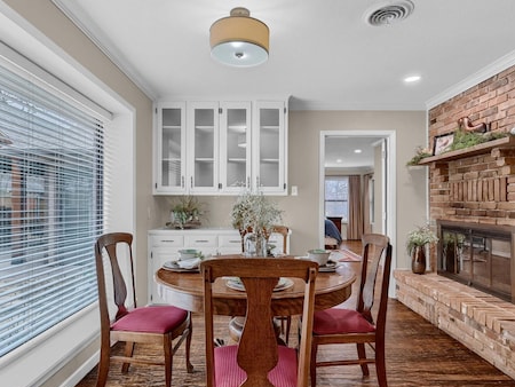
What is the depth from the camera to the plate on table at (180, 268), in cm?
213.6
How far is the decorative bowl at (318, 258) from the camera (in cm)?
215.4
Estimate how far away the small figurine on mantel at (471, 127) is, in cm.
337.7
